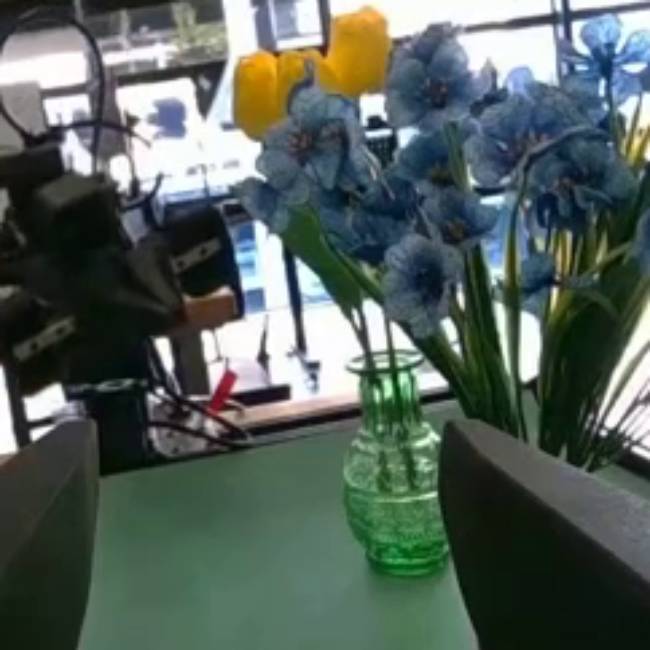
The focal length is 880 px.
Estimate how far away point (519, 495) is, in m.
0.086
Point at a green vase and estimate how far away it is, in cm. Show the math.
Location: (388, 463)
Edges: (382, 353), (400, 575)
Size in the image = √((400 - 382)² + (575 - 353)²) = 223 px
Physical size ≈ 13.8 cm
Depth = focal length × physical size / size in the image = 880 × 13.8 / 223 = 54.5 cm
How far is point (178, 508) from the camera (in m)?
0.692
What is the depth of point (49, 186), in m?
0.605
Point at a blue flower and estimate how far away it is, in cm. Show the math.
Location: (423, 261)
Edges: (403, 323), (430, 242)
Size in the image = √((430 - 403)² + (323 - 242)²) = 85 px
Physical size ≈ 2.8 cm
Depth = focal length × physical size / size in the image = 880 × 2.8 / 85 = 29.0 cm
